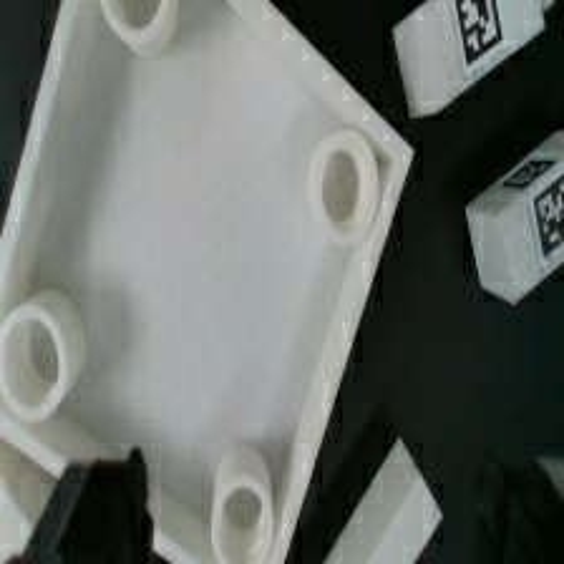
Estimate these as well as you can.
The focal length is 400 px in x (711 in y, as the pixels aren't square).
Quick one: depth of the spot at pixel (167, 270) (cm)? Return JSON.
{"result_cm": 21.8}

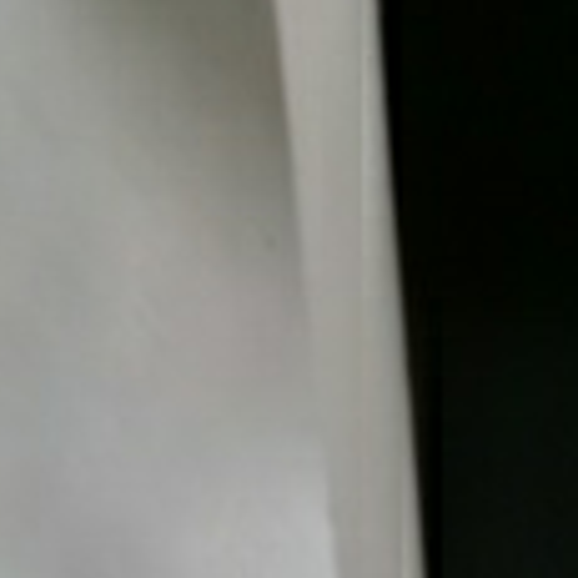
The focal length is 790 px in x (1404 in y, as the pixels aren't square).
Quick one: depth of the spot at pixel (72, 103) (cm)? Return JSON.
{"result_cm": 8.1}

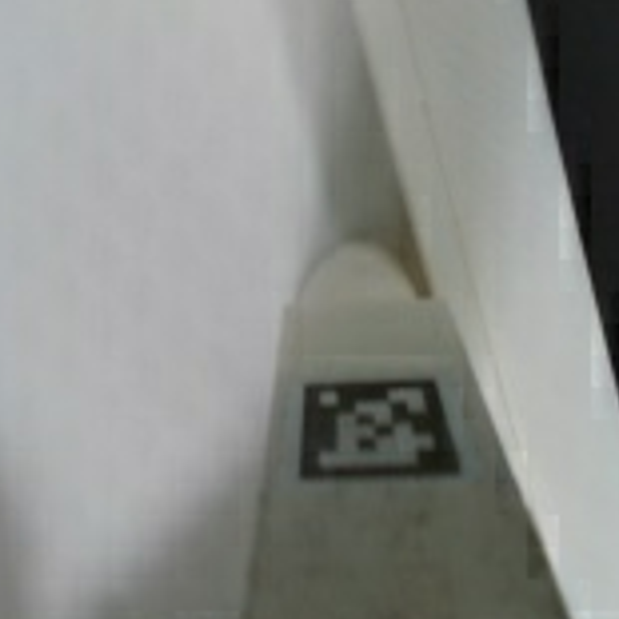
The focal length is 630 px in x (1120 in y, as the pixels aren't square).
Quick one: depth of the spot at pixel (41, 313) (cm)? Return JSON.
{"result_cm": 14.8}

